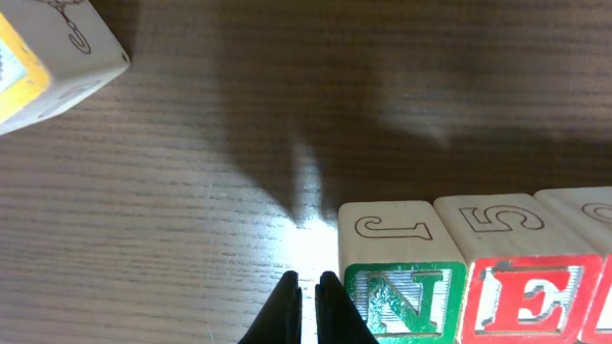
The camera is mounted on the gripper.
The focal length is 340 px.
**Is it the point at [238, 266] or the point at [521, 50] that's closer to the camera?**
The point at [521, 50].

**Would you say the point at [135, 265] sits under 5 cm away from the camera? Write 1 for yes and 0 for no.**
0

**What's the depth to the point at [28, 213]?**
11.5 cm.

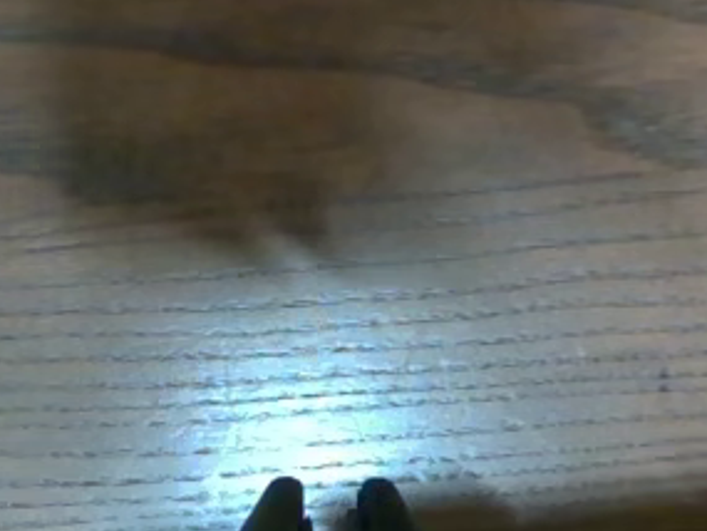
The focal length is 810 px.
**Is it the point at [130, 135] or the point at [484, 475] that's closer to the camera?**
The point at [130, 135].

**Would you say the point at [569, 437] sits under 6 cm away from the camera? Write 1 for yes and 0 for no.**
0

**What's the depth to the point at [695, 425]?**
14.0 cm.

